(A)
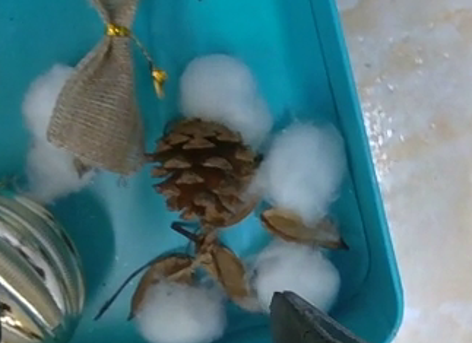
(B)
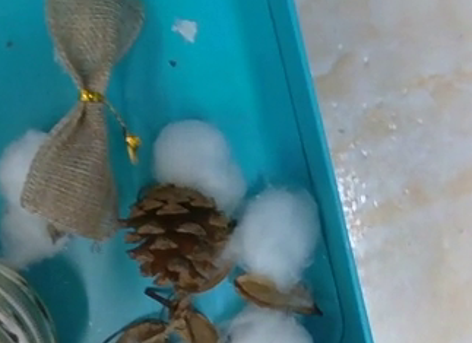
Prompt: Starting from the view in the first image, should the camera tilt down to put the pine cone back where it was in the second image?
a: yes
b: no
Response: b

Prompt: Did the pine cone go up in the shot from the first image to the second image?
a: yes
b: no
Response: b

